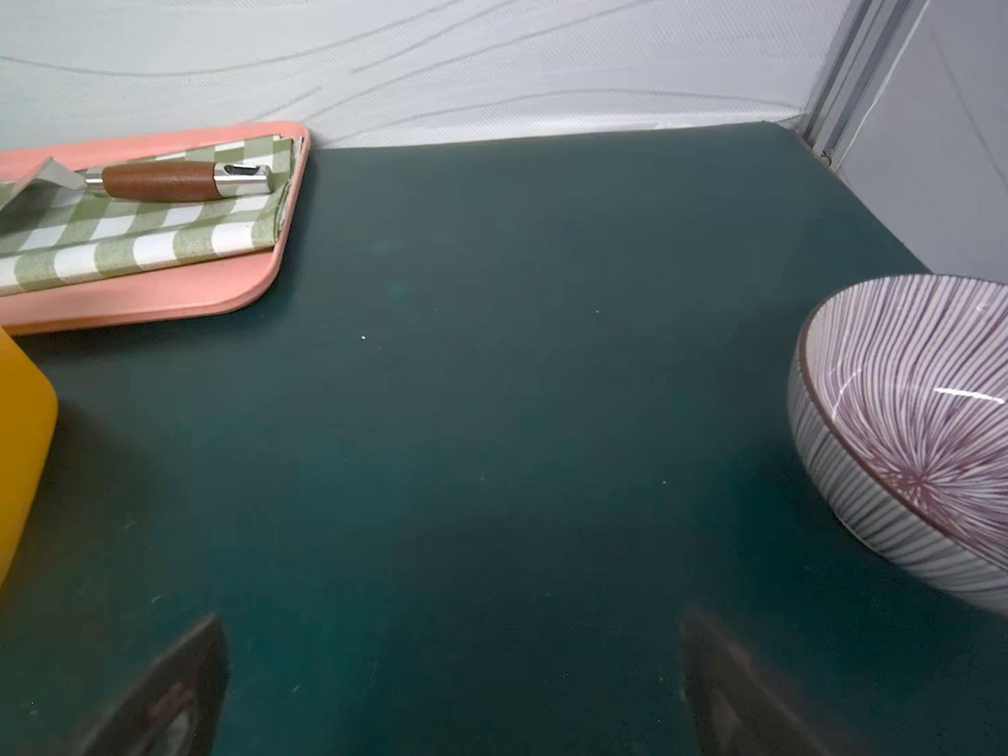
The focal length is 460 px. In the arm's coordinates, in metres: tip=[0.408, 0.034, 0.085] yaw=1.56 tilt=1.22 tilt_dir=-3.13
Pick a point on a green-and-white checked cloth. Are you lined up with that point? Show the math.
Green-and-white checked cloth: at (75, 241)
Going straight down, the gripper lands at: (456, 717)
Error right in the image ≈ -0.261 m
Error up in the image ≈ 0.255 m
Image right, in the arm's axes = (cos(yaw), sin(yaw)) = (cos(1.56), sin(1.56)) = (0.011, 1.000)
Image up, in the arm's axes = (-sin(yaw), cos(yaw)) = (-1.000, 0.011)
Move = error right * image right + error up * image up = -0.261 * (0.011, 1.000) + 0.255 * (-1.000, 0.011) = (-0.258, -0.258) m
New position = tip + move = (0.408, 0.034) + (-0.258, -0.258) = (0.150, -0.224) m
Distance to move = sqrt((-0.258)^2 + (-0.258)^2) = 0.365 m
Lined up (within 0.02 m)? 0.365 >= 0.02, so no
